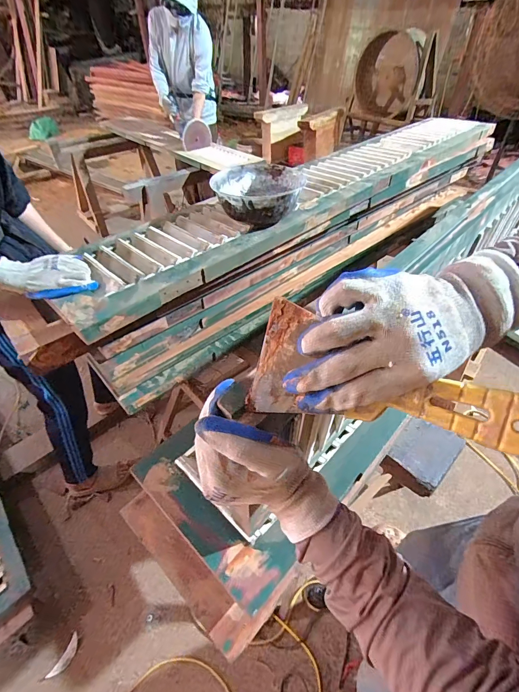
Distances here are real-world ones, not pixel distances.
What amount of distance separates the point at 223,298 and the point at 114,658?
1.105 meters

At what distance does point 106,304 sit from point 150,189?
4.562 feet

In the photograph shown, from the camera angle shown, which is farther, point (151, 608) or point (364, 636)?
point (151, 608)

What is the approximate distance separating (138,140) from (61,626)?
255.0cm

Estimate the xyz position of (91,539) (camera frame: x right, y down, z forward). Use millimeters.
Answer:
(-602, 692, 1230)

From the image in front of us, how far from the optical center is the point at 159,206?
1.832 m

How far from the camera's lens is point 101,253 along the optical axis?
717mm

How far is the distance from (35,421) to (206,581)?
1.361 meters

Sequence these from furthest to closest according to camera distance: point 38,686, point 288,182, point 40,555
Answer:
1. point 40,555
2. point 38,686
3. point 288,182

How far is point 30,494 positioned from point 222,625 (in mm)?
1154

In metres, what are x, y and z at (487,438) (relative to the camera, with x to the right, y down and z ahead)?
(0.146, 0.059, 0.220)

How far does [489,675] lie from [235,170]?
0.899m

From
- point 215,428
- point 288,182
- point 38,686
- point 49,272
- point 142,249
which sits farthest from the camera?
point 38,686

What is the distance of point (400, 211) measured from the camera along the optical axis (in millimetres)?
1296

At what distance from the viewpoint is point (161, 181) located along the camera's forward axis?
1.755m

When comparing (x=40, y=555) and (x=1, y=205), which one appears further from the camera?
(x=40, y=555)

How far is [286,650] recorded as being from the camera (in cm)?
98.6

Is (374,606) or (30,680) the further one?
(30,680)

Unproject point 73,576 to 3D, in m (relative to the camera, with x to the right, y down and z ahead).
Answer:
(-0.617, 0.764, 1.139)

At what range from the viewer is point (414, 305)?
0.747 ft

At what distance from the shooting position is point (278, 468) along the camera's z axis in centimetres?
27.1

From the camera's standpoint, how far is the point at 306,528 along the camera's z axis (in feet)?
0.941

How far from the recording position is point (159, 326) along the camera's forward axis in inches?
30.68
